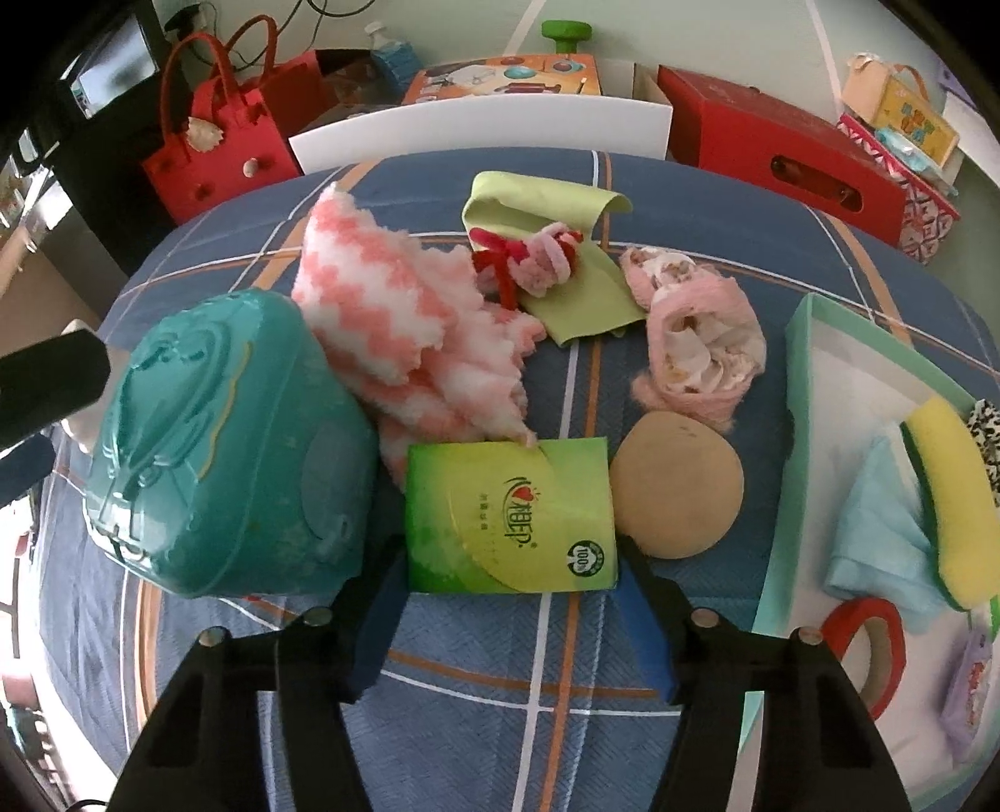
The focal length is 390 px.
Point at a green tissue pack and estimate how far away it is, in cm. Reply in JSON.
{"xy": [510, 516], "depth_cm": 10.9}
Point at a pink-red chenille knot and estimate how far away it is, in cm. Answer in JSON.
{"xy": [543, 251], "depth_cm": 14.2}
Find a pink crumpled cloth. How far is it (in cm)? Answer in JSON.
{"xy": [700, 338], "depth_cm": 11.9}
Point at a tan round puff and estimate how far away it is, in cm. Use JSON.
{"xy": [679, 494], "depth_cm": 11.5}
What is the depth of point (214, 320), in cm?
7.4
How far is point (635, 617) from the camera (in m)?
0.087
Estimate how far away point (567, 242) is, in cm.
15.0
